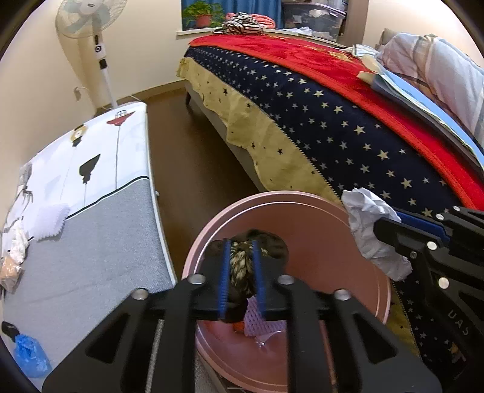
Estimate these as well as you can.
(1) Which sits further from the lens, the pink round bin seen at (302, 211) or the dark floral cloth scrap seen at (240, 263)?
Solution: The pink round bin is more distant.
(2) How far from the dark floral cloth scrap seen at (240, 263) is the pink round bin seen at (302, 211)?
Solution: Approximately 0.170 m.
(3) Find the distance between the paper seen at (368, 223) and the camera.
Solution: Around 0.110 m.
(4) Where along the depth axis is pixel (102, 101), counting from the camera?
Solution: 0.982 m from the camera.
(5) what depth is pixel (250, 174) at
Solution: Pixel (250, 174) sits about 0.483 m away.
